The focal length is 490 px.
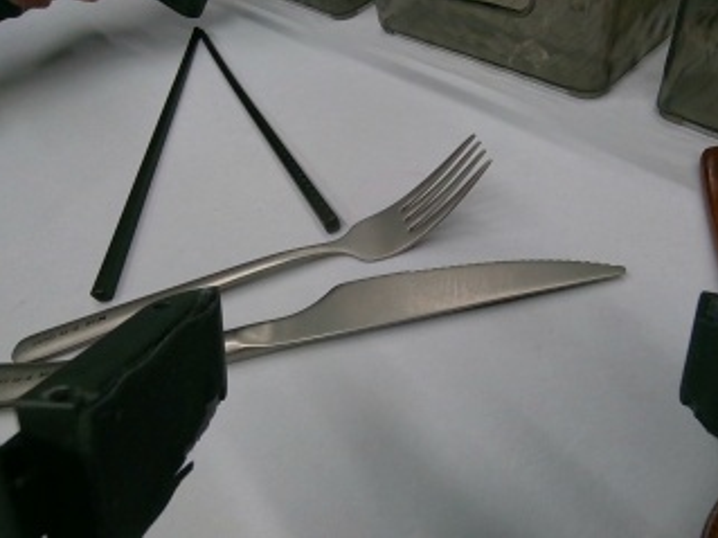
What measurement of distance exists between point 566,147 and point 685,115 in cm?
4.8

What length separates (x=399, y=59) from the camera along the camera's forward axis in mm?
267

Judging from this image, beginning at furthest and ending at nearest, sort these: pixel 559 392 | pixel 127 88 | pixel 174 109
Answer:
pixel 127 88, pixel 174 109, pixel 559 392

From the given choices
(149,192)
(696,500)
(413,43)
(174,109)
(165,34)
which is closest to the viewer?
(696,500)

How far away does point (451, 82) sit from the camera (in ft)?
0.794

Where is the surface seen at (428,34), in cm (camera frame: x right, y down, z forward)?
(3.9, -12.8, 26.4)

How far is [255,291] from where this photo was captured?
0.190 metres

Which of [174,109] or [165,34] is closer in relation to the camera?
[174,109]

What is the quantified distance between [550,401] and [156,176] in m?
0.216

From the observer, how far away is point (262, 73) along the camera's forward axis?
11.69 inches

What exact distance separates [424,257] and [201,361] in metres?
0.113

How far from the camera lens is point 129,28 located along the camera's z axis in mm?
395

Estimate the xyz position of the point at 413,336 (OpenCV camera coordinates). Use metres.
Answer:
(0.018, 0.022, 0.160)

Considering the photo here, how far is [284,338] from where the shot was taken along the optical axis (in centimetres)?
16.9

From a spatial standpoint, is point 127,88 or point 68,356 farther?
point 127,88

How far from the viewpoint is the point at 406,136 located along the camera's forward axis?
225 millimetres

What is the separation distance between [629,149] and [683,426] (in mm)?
111

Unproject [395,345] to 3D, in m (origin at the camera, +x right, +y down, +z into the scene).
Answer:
(0.012, 0.025, 0.160)

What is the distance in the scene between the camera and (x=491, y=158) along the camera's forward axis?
20.0cm

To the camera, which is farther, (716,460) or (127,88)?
(127,88)

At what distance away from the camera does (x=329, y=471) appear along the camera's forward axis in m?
0.141

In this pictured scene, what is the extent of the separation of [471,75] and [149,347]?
0.221 m

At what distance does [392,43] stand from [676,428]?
242 millimetres
